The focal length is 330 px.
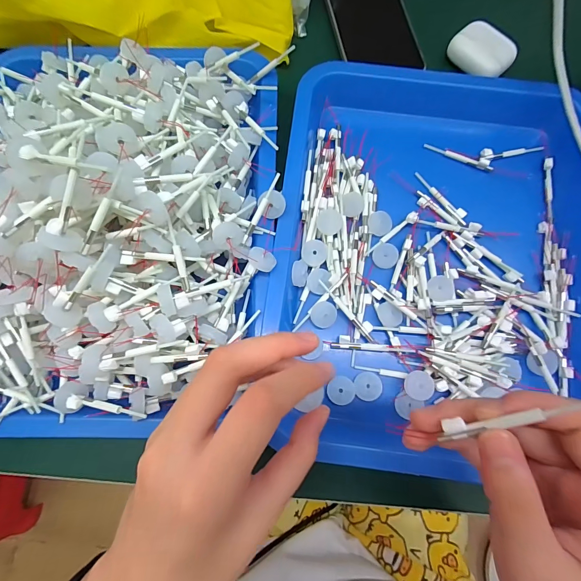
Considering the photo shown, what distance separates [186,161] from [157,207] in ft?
0.185

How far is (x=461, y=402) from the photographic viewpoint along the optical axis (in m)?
0.158

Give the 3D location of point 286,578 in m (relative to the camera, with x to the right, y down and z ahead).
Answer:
(-0.004, 0.301, 0.350)

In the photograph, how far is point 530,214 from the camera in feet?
0.970

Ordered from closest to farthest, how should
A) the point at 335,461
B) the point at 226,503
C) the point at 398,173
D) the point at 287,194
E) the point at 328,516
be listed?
1. the point at 226,503
2. the point at 335,461
3. the point at 287,194
4. the point at 398,173
5. the point at 328,516

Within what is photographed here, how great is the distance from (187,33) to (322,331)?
30.6cm

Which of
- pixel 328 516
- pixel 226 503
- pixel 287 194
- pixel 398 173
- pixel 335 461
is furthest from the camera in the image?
pixel 328 516

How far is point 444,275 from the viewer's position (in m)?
0.275

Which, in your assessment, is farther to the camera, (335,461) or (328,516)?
(328,516)

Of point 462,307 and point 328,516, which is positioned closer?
point 462,307

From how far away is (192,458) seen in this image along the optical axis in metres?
0.127

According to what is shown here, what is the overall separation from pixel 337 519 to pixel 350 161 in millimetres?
420

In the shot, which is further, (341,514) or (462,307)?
(341,514)

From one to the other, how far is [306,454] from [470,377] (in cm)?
15.0

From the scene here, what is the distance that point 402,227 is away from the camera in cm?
28.7

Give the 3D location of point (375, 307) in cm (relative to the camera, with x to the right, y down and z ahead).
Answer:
(6.9, 1.3, 27.2)

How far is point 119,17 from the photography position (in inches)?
11.36

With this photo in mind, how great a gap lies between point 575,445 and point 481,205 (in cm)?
22.0

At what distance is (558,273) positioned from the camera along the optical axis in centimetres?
27.6

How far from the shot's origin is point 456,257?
281mm

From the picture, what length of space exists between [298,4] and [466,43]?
169mm

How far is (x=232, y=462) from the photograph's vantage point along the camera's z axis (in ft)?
0.400

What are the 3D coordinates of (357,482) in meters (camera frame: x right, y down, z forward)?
(0.052, 0.149, 0.259)
